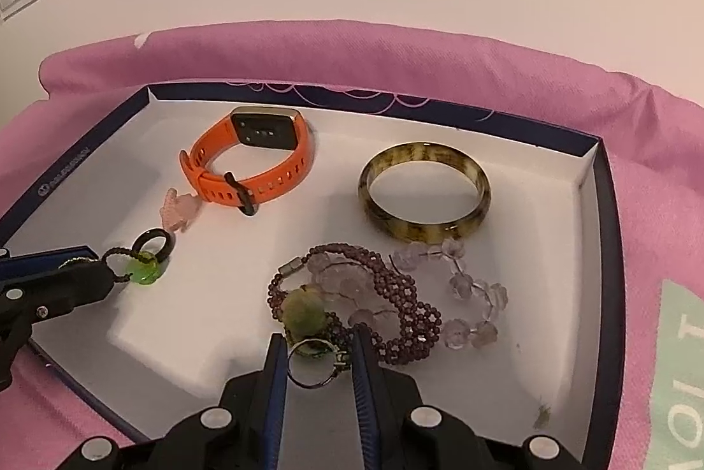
The pale pink charm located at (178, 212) sits toward which compass direction, west or east, if this photo was taken with the camera level and looking north?
West.

Cropping slivers off the image's upper edge, which object is lost sooner, the pale pink charm or the orange watch?
The orange watch.

